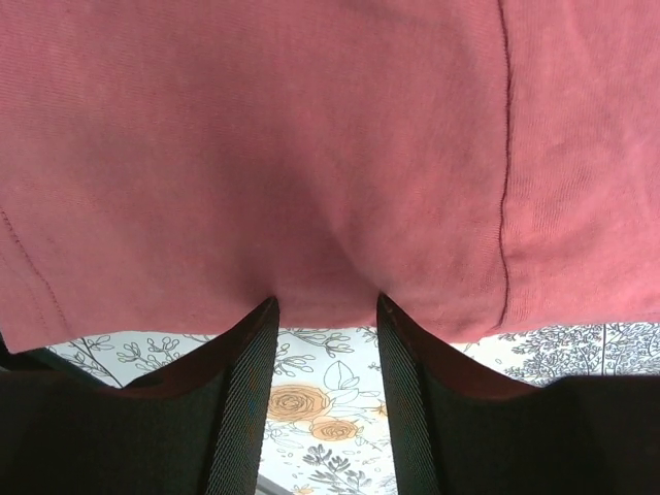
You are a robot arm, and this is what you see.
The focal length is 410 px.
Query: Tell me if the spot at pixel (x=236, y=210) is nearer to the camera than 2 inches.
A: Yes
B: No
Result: B: No
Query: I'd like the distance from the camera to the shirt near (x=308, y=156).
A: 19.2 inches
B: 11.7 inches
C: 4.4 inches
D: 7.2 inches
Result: C: 4.4 inches
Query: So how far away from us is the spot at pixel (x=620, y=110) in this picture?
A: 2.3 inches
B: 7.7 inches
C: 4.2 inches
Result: C: 4.2 inches
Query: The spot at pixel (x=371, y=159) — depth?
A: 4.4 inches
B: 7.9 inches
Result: A: 4.4 inches
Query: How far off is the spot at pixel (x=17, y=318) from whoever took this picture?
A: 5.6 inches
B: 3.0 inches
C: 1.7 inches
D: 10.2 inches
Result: A: 5.6 inches
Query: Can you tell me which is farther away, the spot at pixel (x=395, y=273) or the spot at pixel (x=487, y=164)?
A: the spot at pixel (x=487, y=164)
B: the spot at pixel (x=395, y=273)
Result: B: the spot at pixel (x=395, y=273)
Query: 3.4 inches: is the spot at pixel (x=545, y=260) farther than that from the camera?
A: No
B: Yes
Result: B: Yes
